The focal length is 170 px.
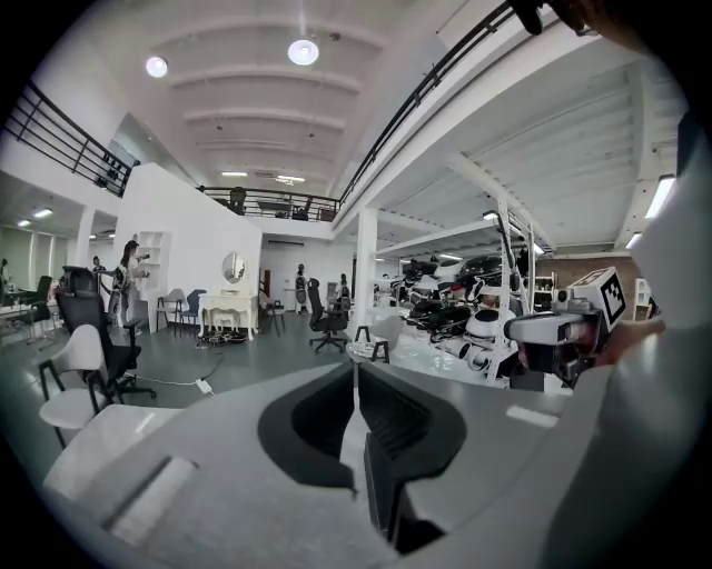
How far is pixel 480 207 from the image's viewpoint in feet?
8.315

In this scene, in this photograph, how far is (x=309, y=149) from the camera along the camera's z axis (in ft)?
17.895

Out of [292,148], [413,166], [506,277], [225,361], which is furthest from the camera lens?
[292,148]

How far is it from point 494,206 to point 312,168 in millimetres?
7151

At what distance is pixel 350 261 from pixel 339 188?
3376 mm

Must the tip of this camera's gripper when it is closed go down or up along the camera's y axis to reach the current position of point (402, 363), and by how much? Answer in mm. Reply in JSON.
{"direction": "down", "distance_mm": 848}

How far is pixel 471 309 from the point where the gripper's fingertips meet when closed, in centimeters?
158.2

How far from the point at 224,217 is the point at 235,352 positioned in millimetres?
2613

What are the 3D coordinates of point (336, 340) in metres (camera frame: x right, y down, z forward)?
(-0.321, 1.024, 2.780)

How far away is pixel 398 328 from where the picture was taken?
1596mm

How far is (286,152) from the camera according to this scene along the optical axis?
5.495 metres

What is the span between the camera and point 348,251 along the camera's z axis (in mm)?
5848

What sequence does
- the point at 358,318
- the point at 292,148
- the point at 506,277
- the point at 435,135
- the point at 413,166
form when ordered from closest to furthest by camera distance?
1. the point at 506,277
2. the point at 435,135
3. the point at 413,166
4. the point at 358,318
5. the point at 292,148

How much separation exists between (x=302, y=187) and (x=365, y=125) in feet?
16.136

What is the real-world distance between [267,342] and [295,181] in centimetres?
734.8

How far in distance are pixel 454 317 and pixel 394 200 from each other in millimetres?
2390

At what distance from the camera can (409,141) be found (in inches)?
57.40

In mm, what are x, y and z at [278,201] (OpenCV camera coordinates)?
(-2435, -2536, 4798)

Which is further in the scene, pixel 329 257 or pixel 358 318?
pixel 329 257

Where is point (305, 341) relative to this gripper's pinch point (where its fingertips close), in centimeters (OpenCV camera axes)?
(-93.6, 108.0, 285.4)

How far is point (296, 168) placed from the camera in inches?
255.95

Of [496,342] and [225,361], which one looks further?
[225,361]

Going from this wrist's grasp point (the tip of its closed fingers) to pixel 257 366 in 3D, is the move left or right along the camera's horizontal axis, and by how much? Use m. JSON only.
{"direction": "left", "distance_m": 1.282}

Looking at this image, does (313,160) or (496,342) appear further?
(313,160)

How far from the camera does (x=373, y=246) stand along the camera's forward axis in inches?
108.41

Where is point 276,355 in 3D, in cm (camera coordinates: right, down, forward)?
(-118.2, 111.4, 227.2)

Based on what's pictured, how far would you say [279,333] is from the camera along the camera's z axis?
10.533 ft
